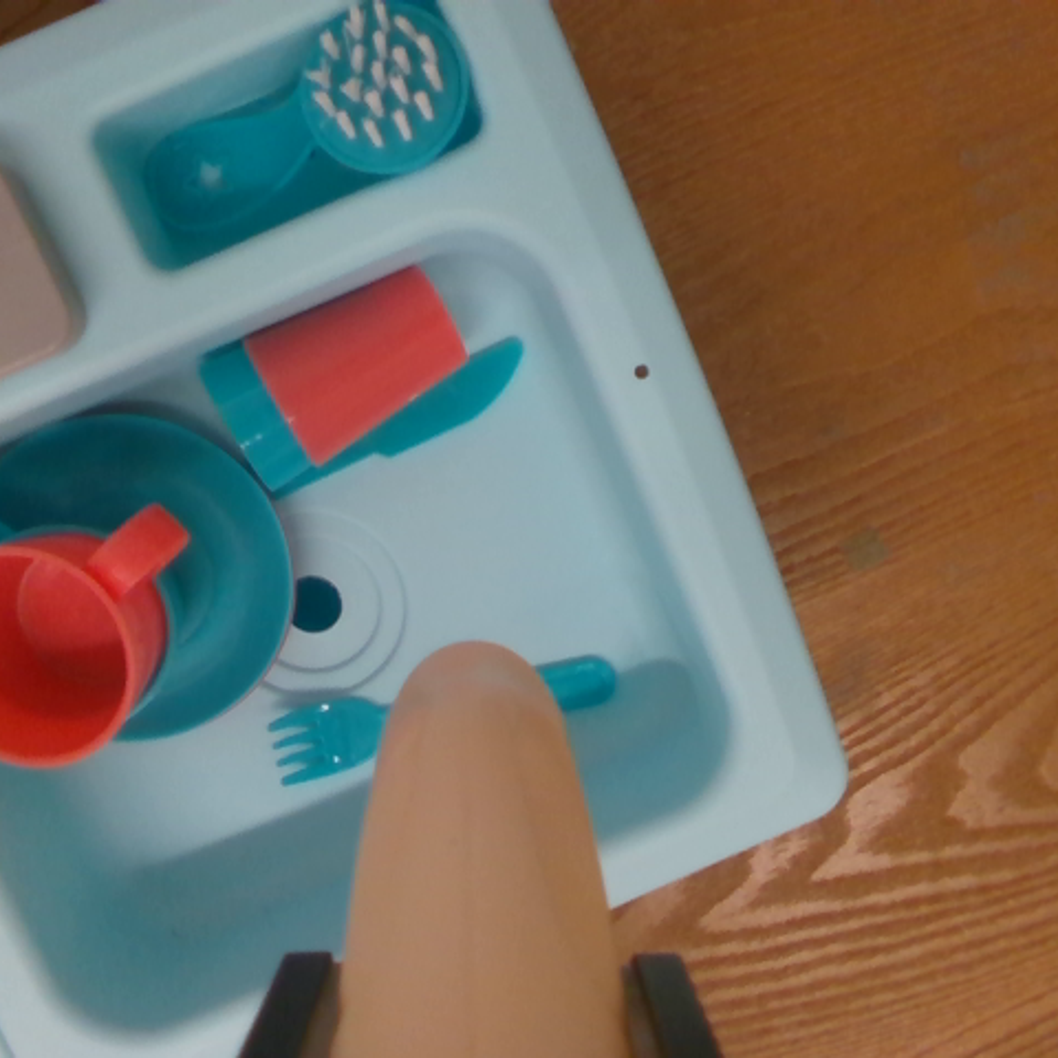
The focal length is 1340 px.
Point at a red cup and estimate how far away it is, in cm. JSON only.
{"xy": [40, 629], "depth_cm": 37.9}
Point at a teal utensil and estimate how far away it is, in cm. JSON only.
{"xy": [378, 100], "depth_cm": 32.1}
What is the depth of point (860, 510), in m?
0.452
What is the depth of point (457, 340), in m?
0.374
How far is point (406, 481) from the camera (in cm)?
40.9
